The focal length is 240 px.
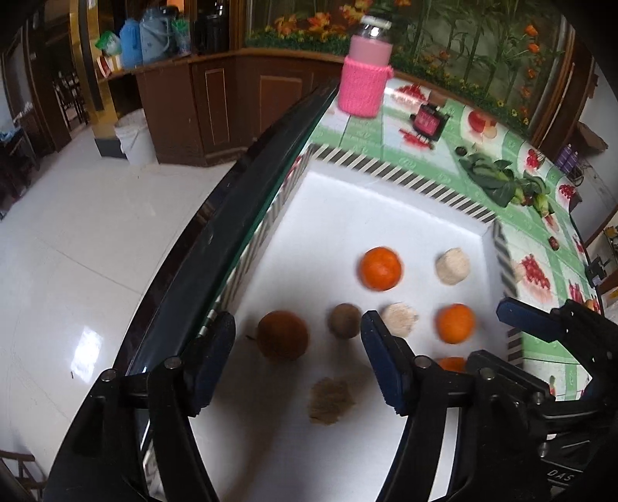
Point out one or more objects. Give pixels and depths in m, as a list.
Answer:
- dark brown-orange fruit (283, 340): 0.129 m
- white tray (348, 201): 0.222 m
- pink knitted sleeve (365, 83): 0.296 m
- small brown round fruit (345, 321): 0.139 m

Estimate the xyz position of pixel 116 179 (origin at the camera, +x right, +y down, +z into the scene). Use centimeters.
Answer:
(-133.1, -54.2, 131.2)

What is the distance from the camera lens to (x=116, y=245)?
1019mm

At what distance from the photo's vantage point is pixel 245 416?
4.54 inches

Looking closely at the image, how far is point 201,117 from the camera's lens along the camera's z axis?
3.609 ft

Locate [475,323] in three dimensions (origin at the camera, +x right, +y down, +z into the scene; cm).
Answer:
(15.6, 6.2, 15.9)

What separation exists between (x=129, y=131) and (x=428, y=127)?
1.688 meters

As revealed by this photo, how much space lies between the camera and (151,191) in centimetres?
125.1

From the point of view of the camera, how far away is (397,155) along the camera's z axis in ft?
0.954

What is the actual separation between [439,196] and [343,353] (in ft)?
0.594

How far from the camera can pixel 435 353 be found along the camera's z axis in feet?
0.473

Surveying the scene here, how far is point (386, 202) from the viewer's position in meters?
0.227

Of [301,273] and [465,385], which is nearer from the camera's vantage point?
[465,385]

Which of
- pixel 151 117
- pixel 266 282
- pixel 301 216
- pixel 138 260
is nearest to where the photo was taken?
pixel 266 282

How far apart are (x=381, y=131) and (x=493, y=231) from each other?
235 millimetres

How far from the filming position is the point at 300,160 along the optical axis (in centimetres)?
19.5

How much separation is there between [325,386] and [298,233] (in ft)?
0.393

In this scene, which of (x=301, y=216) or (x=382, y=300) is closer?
(x=382, y=300)
